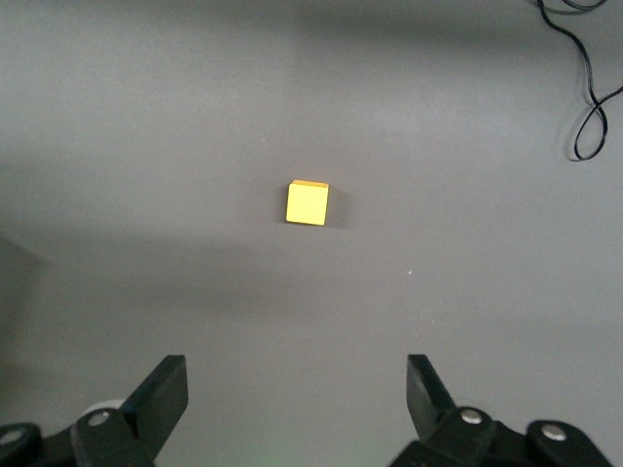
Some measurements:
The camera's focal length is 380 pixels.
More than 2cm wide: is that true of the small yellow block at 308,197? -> Yes
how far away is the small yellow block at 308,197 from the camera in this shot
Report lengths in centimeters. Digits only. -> 49.1
